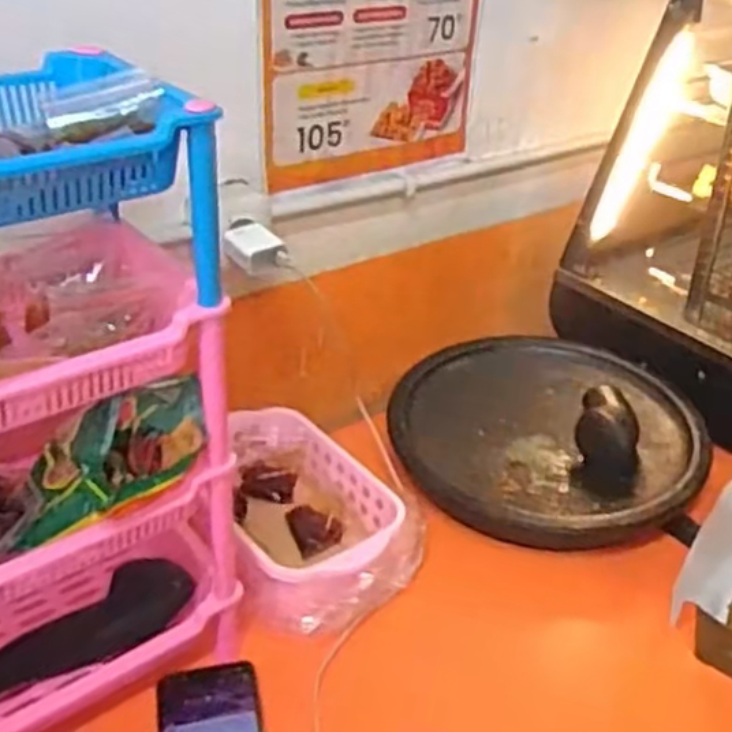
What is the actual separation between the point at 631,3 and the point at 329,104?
49.1 centimetres

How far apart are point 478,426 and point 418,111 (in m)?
0.390

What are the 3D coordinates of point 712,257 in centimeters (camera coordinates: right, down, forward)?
(39.2, -12.4, 98.5)

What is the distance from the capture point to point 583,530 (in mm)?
897

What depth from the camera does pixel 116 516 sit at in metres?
0.651

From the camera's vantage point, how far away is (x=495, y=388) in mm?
1063

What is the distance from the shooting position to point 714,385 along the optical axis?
1.017m

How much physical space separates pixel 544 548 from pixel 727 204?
424 mm

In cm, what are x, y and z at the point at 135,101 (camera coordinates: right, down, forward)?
(-15.0, -17.4, 58.5)

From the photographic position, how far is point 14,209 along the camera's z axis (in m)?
0.523

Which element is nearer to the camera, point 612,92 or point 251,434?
point 251,434

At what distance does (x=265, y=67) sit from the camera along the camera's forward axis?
93.2 cm

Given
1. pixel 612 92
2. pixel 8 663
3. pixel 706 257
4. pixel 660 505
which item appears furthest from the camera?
pixel 612 92

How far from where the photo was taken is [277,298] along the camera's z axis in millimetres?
1061

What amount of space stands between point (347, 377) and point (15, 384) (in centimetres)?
66.7

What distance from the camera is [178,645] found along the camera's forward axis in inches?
29.93

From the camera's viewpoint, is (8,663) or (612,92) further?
(612,92)

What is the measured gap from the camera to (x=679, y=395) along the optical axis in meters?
1.041

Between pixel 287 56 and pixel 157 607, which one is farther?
pixel 287 56

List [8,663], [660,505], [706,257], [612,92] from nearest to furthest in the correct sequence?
[8,663], [660,505], [706,257], [612,92]

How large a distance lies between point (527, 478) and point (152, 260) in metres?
0.455

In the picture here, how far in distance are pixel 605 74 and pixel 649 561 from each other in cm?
69.5

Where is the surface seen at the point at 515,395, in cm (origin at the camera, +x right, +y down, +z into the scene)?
(17.8, 3.2, 105.7)
